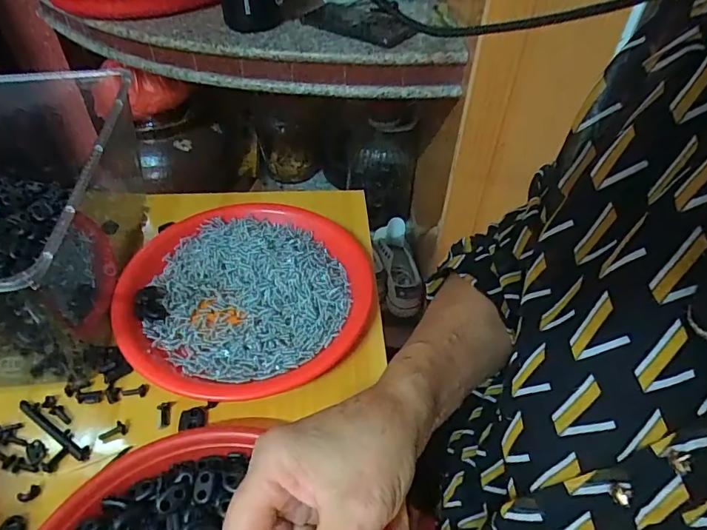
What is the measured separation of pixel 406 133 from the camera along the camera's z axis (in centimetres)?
105.2

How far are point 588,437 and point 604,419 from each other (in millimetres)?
11

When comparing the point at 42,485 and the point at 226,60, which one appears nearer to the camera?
the point at 42,485

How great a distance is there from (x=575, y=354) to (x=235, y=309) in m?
0.295

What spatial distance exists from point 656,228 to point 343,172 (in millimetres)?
1172

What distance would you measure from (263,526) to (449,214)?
68.6cm

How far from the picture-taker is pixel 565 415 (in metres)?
0.223

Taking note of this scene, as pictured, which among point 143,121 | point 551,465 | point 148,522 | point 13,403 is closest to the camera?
point 551,465

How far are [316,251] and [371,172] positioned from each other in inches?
28.88

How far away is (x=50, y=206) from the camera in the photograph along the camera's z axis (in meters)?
0.454

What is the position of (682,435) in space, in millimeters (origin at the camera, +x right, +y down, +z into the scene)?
(126, 66, 190)

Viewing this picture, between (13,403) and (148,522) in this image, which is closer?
(148,522)

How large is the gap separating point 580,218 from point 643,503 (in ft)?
0.428

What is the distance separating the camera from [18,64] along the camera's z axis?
100.2 centimetres

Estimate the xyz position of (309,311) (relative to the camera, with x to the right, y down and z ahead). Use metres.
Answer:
(-0.040, 0.041, 0.420)

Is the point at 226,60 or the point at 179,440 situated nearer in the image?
the point at 179,440

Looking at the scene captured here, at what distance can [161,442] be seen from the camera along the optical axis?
31.8cm

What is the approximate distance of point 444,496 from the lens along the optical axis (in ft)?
1.171

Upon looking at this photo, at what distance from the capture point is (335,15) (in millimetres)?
793

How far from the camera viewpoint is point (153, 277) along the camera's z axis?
0.444 m

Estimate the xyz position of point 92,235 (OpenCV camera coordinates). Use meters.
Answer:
(-0.256, -0.030, 0.447)

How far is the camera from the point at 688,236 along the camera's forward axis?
194 millimetres

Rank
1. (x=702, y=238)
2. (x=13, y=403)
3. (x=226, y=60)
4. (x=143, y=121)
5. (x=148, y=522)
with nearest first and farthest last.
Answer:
(x=702, y=238)
(x=148, y=522)
(x=13, y=403)
(x=226, y=60)
(x=143, y=121)
